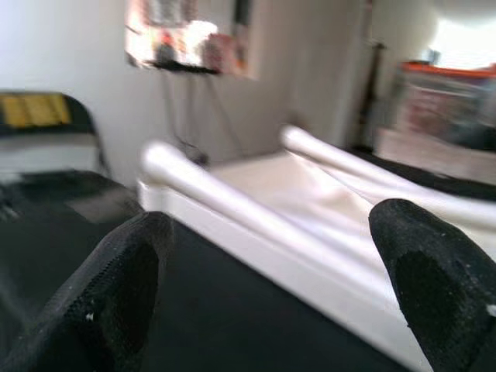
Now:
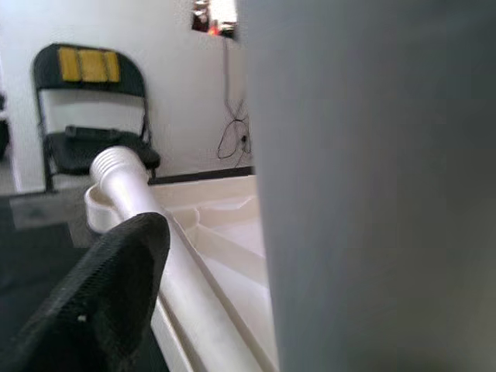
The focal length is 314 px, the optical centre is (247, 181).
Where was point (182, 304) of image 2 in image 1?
[267, 213]
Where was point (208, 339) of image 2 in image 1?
[293, 224]
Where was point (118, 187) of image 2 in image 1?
[179, 163]
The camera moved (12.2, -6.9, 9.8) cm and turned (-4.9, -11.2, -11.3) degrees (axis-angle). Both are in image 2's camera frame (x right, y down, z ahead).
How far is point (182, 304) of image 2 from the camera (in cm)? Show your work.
Match in image 1: (267, 213)
Lens distortion: small
With the camera's turn undone = (267, 213) rotated by (4.9, 11.2, 11.3) degrees = (325, 196)
Shift in x = 325 - 182 = 143 px
Pixels from centre = 325 - 247 = 78 px
Depth = (focal length × move right - pixels from centre × move ahead) / shift = (314 × 12.2 - 78 × 9.8) / 143 = (3830.8 - 764.4) / 143 = 3066.4 / 143 = 21.4 cm
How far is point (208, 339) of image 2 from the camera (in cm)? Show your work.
Match in image 1: (293, 224)
Lens distortion: small
With the camera's turn undone = (293, 224) rotated by (4.9, 11.2, 11.3) degrees = (350, 213)
Shift in x = 350 - 208 = 142 px
Pixels from centre = 350 - 247 = 103 px
Depth = (focal length × move right - pixels from centre × move ahead) / shift = (314 × 12.2 - 103 × 9.8) / 142 = (3830.8 - 1009.4) / 142 = 2821.4 / 142 = 19.9 cm
